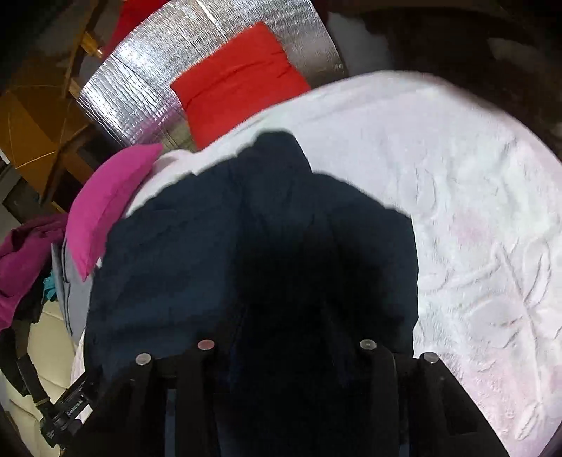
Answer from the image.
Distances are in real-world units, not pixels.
| range the point at (416,153) to the point at (419,267) | 0.14 metres |
| the point at (314,69) distance from lens | 0.62 metres |
| Distance (the point at (367,136), the point at (425,356)) | 0.27 metres |
| farther of the point at (416,153) and the point at (425,356) | the point at (416,153) |
| camera range gap the point at (243,115) over the point at (419,267) | 0.40 metres |
| the point at (207,94) distance from lens | 0.57 metres |
